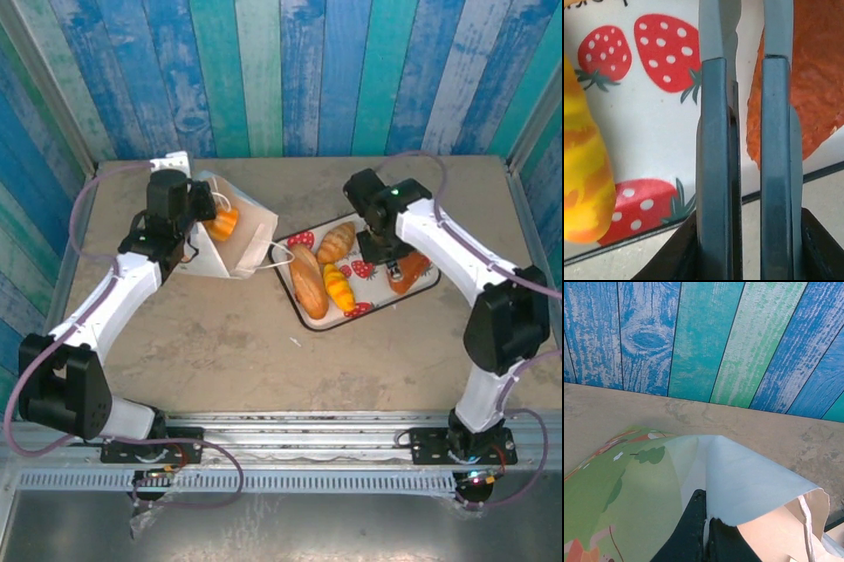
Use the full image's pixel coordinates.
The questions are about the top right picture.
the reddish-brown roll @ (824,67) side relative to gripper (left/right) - right
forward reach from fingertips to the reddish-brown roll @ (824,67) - 0.101 meters
